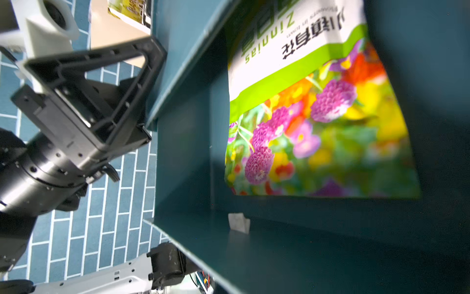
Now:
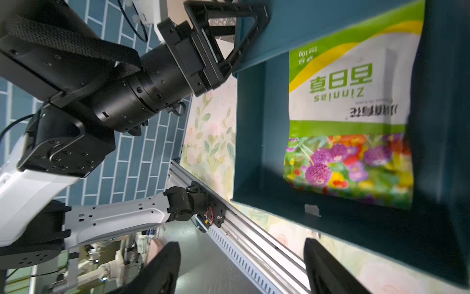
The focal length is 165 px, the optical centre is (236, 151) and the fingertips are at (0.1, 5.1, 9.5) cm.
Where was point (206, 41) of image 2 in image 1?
[66, 103]
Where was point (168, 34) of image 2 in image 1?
[24, 104]
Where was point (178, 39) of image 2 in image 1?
[37, 107]
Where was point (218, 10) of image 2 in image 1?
[83, 60]
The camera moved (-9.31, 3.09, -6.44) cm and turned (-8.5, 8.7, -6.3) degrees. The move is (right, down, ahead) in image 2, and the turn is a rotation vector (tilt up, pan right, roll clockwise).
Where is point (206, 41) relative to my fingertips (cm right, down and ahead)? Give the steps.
Match in image 1: (66, 103)
Lens distortion: small
Corrected for the turn = (66, 103) rotated by (8.5, -8.7, 6.3) degrees = (-3, 35)
Shift in x = -3 - 206 = -209 px
Pixels from centre = -3 - 236 = -239 px
Depth = (focal length × move right - pixels from centre × move ahead) / shift = (165 × (-9.31) - (-239) × (-6.44)) / (-209) = (-1536.15 - 1539.16) / (-209) = -3075.31 / (-209) = 14.7 cm
Right of the camera ≈ -2.7 cm
Down from the camera ≈ -9.2 cm
From the fingertips = (right, down, depth) - fingertips = (-2.7, -9.2, 14.7) - (0.1, 5.1, 9.5) = (-2.8, -14.3, 5.2) cm
Is that point where the fingertips would close? no
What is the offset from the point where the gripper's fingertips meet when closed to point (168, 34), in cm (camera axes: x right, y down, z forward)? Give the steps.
Match in image 1: (24, 104)
Lens distortion: small
Corrected for the turn = (24, 104) rotated by (8.5, -8.7, 6.3) degrees = (-72, 25)
Shift in x = -72 - 168 = -240 px
Pixels from centre = -72 - 236 = -308 px
Depth = (focal length × move right - pixels from centre × move ahead) / shift = (165 × (-9.31) - (-308) × (-6.44)) / (-240) = (-1536.15 - 1983.52) / (-240) = -3519.67 / (-240) = 14.7 cm
Right of the camera ≈ -6.1 cm
Down from the camera ≈ -9.7 cm
From the fingertips = (right, down, depth) - fingertips = (-6.1, -9.7, 14.7) - (0.1, 5.1, 9.5) = (-6.2, -14.8, 5.2) cm
Is that point where the fingertips would close? no
